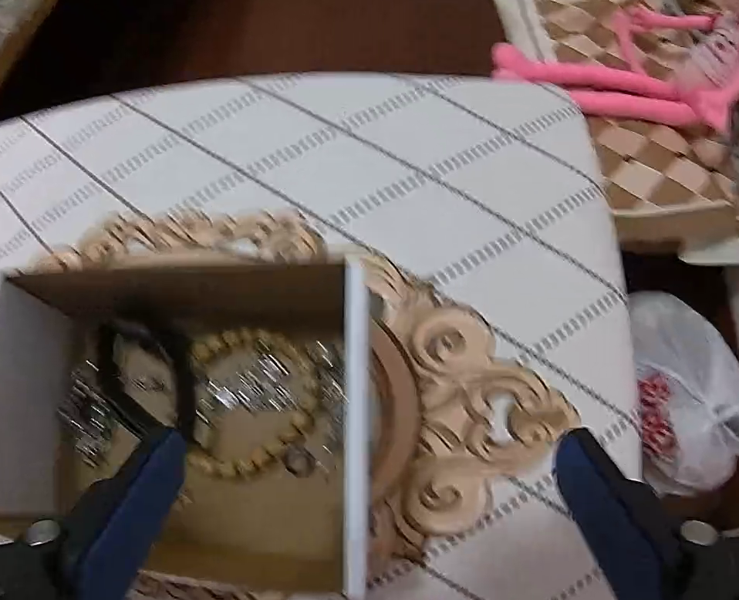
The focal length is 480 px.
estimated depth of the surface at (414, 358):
23.0 centimeters.
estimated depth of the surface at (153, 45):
96.1 centimeters.
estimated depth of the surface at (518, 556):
19.3 centimeters.
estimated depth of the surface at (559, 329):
22.9 centimeters.
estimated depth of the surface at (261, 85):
29.5 centimeters.
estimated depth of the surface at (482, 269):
24.3 centimeters.
